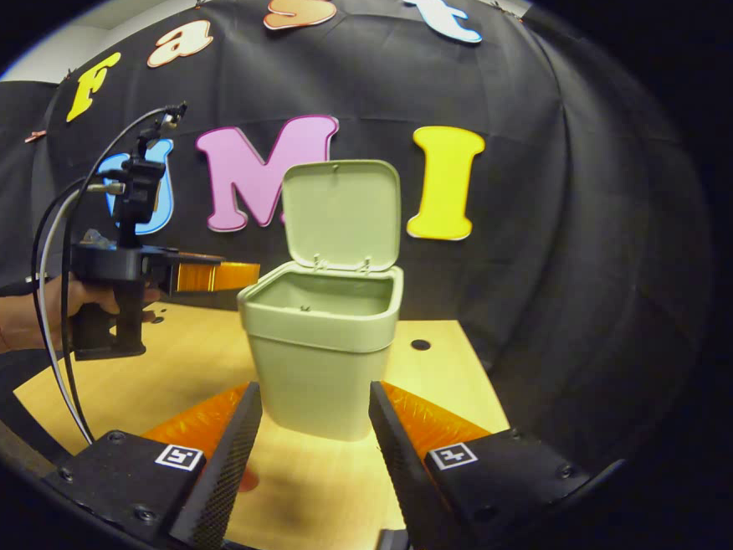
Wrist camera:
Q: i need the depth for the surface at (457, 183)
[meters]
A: 0.556 m
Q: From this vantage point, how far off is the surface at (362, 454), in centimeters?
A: 34.1 cm
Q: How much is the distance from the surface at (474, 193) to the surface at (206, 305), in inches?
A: 35.9 in
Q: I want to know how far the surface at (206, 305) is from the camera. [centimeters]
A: 79.9 cm
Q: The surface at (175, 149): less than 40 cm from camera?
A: no
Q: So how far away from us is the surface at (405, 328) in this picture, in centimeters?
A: 73.9 cm
